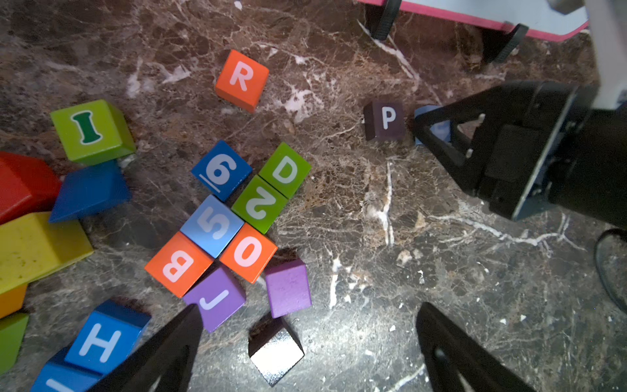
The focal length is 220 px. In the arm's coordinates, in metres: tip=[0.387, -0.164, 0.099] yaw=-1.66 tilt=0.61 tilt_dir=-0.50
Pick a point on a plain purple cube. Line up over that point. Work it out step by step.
Plain purple cube: pixel (288, 288)
Spot straight below the gripper: (283, 273)
Offset right in the image ≈ 0.004 m
Offset up in the image ≈ -0.011 m
Image right, in the arm's axes = (cos(yaw), sin(yaw)) = (cos(-1.66), sin(-1.66)) = (-0.089, -0.996)
Image up, in the arm's axes = (-sin(yaw), cos(yaw)) = (0.996, -0.089)
Move = offset right × image right + offset up × image up = 0.004 × (-0.089, -0.996) + (-0.011) × (0.996, -0.089) = (-0.011, -0.003) m
Goal = tip + move = (0.387, -0.164) + (-0.011, -0.003) = (0.376, -0.167) m
Distance to move = √((-0.011)² + (-0.003)²) = 0.011 m
Lined up to begin with (within 0.02 m)? 0.011 < 0.02, so yes
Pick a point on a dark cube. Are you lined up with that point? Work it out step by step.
Dark cube: pixel (275, 351)
Spot straight below the gripper: (283, 273)
Offset right in the image ≈ -0.006 m
Offset up in the image ≈ -0.051 m
Image right, in the arm's axes = (cos(yaw), sin(yaw)) = (cos(-1.66), sin(-1.66)) = (-0.089, -0.996)
Image up, in the arm's axes = (-sin(yaw), cos(yaw)) = (0.996, -0.089)
Move = offset right × image right + offset up × image up = -0.006 × (-0.089, -0.996) + (-0.051) × (0.996, -0.089) = (-0.050, 0.011) m
Goal = tip + move = (0.387, -0.164) + (-0.050, 0.011) = (0.337, -0.153) m
Distance to move = √((-0.050)² + 0.011²) = 0.051 m
Lined up (within 0.02 m)? 0.051 ≥ 0.02, so no
